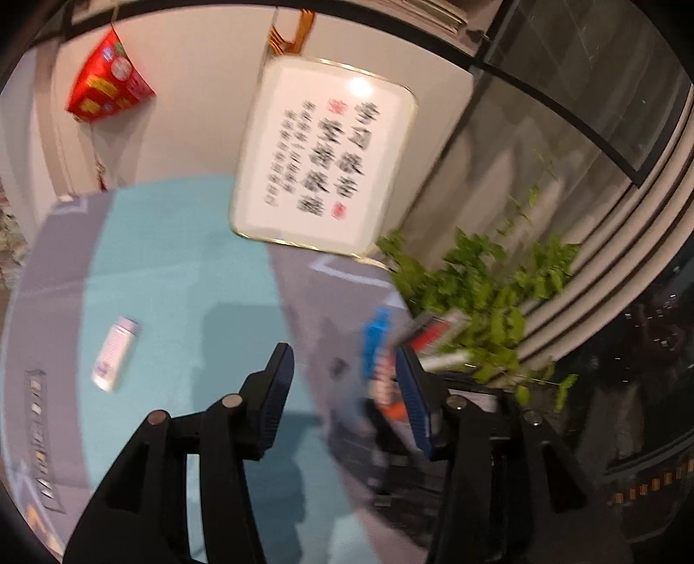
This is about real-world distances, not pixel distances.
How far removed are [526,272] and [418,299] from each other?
27.3 cm

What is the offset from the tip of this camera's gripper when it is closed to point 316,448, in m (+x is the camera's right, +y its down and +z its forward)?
(-0.029, 0.116, 0.078)

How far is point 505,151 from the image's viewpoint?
1.831 ft

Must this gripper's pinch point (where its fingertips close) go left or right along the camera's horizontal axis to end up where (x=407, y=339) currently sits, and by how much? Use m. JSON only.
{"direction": "right", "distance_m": 0.046}

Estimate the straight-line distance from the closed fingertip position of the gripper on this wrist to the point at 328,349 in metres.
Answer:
0.150

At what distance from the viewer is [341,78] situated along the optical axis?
0.248 meters

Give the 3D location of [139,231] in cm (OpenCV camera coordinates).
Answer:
(-28.5, -7.1, 27.6)

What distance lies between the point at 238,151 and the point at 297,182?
1.180ft

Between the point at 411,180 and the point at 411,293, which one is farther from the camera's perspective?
the point at 411,180

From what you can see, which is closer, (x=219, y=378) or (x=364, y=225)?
(x=219, y=378)

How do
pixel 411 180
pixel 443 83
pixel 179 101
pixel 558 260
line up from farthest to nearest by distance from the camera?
pixel 411 180
pixel 443 83
pixel 558 260
pixel 179 101

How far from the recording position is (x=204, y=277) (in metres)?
0.275

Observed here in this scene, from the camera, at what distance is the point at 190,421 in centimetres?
6.6

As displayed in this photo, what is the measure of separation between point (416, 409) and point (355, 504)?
189mm

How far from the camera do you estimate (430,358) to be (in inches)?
7.64

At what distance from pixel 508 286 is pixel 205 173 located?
2.511 feet

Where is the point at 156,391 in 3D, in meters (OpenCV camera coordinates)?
(-0.180, 0.102, 0.186)

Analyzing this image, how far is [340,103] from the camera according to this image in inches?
10.40

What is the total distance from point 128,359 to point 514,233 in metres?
0.778

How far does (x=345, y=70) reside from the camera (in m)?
0.244

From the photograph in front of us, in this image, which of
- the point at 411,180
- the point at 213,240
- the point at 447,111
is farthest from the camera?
the point at 411,180

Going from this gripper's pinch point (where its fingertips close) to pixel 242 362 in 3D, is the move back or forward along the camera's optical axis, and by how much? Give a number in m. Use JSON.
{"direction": "forward", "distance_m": 0.107}

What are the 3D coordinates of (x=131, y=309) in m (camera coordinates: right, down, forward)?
(-0.238, 0.029, 0.219)

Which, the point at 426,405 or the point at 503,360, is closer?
the point at 426,405

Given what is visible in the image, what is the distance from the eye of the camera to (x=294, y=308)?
0.291 metres

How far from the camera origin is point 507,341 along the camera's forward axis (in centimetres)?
52.8

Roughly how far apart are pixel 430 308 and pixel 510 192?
434mm
